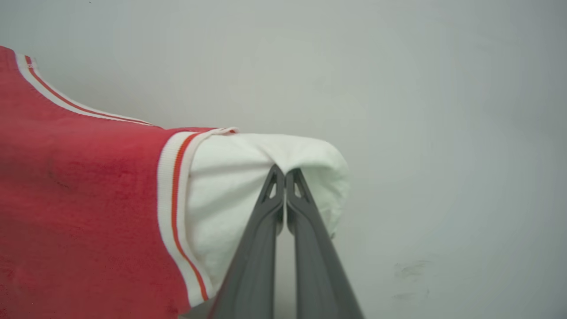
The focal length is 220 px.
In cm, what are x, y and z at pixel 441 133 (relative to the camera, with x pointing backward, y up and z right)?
(-30.7, 3.3, 23.1)

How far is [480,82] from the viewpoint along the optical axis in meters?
0.283

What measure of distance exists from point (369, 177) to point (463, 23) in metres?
0.236

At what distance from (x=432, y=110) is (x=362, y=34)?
0.144 metres

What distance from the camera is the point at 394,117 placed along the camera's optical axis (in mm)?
304

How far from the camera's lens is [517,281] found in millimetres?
366

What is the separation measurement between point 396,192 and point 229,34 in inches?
13.24

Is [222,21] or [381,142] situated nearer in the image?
[222,21]

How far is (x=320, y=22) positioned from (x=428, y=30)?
5.54 inches

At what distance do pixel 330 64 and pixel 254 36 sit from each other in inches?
4.20

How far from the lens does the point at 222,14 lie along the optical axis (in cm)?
27.6

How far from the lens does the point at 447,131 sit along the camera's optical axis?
305 millimetres

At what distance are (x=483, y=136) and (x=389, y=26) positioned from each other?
8.22 inches

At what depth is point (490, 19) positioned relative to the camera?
262 millimetres

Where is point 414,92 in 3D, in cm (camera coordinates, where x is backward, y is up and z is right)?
(-29.3, 8.8, 18.2)

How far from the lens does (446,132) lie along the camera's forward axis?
306 mm

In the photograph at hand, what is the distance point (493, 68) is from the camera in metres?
0.276

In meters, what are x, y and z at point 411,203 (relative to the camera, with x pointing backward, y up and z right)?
(-0.345, -0.076, 0.209)

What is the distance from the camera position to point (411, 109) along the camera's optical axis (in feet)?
0.981

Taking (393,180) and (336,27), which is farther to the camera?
(393,180)

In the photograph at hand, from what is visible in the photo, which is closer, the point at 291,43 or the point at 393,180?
the point at 291,43
